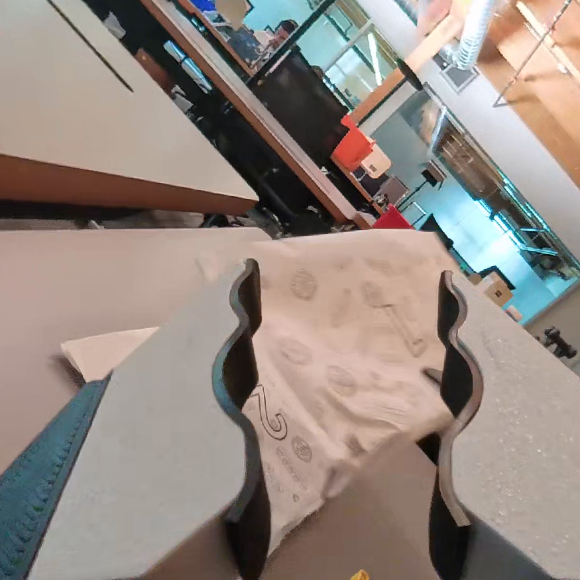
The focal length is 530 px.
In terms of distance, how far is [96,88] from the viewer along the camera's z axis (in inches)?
20.96

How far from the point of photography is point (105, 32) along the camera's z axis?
0.782 metres

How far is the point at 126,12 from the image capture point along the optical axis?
205.2 centimetres

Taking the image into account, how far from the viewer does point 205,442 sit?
3.24 inches

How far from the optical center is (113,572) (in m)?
0.065

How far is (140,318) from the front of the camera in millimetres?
342

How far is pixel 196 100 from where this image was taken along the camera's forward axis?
1.993 metres

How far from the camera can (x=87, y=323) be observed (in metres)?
0.296
